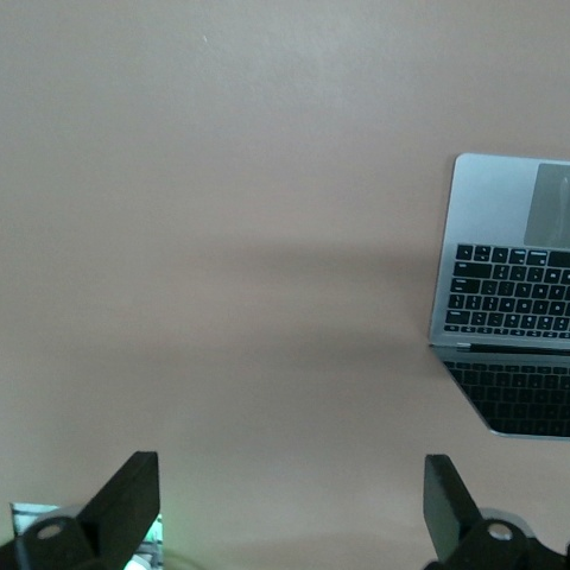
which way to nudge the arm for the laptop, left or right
Right.
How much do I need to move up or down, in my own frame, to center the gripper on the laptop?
0.004 m up.
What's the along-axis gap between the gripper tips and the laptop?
Approximately 0.347 m.
